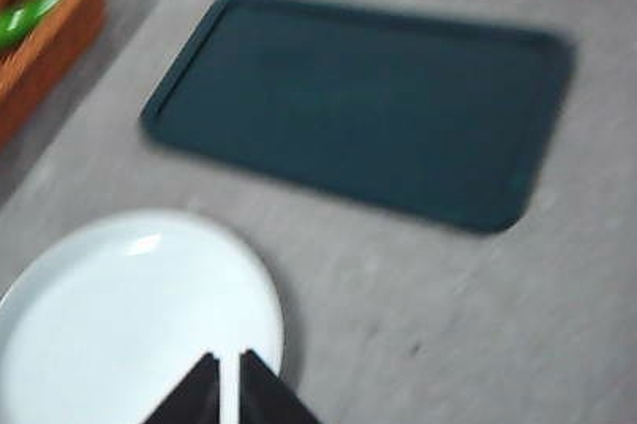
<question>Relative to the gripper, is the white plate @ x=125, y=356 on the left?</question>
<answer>Yep.</answer>
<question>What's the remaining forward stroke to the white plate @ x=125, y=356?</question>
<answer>256 mm.</answer>
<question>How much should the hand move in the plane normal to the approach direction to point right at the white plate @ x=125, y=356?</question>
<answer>60 mm to the left, 165 mm down.</answer>
